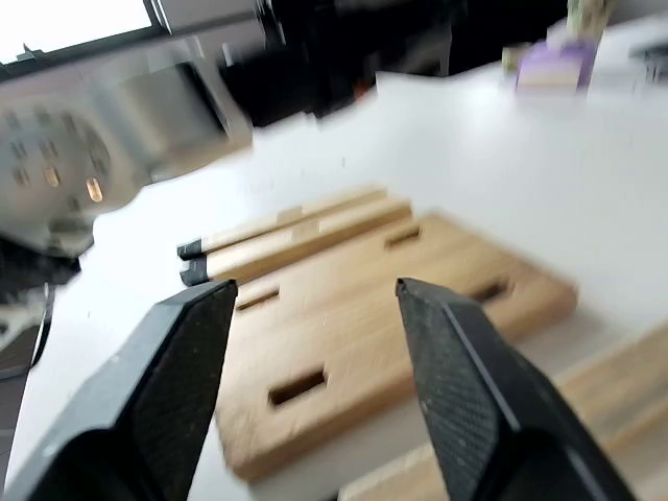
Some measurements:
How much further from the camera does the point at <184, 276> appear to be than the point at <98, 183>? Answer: 16.6 cm more distance.
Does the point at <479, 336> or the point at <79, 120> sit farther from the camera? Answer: The point at <79, 120>.
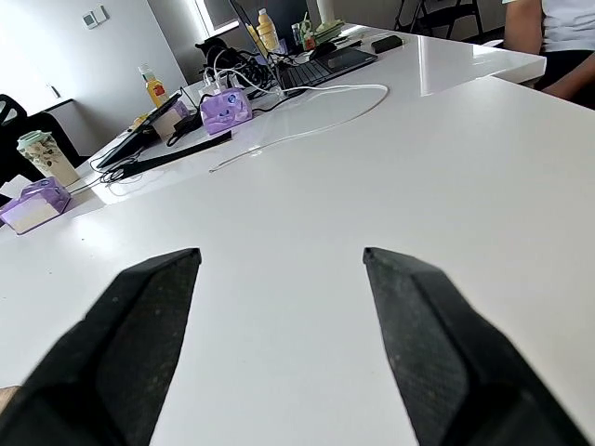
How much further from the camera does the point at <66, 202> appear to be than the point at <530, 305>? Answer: 49.6 cm more distance.
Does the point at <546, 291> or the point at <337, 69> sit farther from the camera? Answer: The point at <337, 69>.
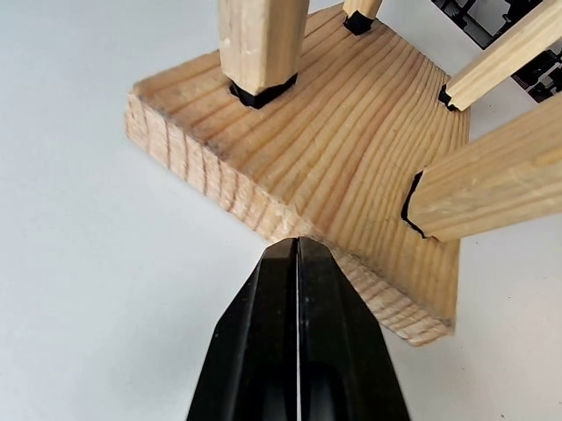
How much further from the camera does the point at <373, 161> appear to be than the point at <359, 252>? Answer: 3.3 cm more distance.
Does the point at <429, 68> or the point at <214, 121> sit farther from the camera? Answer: The point at <429, 68>.
